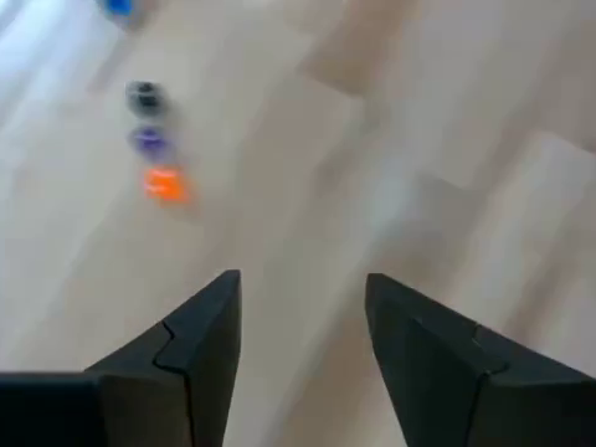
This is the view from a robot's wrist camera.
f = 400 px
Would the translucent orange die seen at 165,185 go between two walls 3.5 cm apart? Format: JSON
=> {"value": true}
